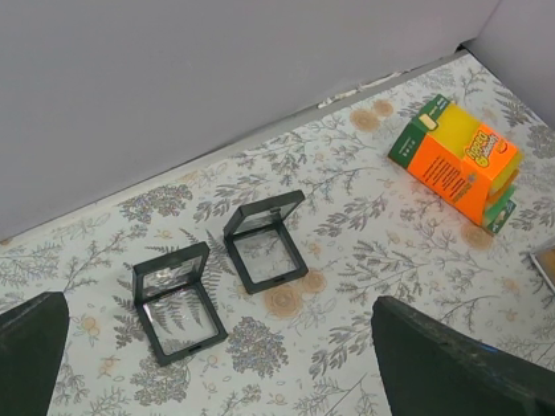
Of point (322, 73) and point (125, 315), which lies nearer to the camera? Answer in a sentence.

Point (125, 315) is closer to the camera.

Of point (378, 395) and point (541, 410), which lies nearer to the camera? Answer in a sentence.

Point (541, 410) is closer to the camera.

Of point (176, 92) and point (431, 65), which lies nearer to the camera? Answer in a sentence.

Point (176, 92) is closer to the camera.

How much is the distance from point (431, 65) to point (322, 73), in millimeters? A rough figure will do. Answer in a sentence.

I get 211 mm.

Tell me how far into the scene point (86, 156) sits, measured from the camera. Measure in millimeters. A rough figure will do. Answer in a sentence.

Its depth is about 443 mm.

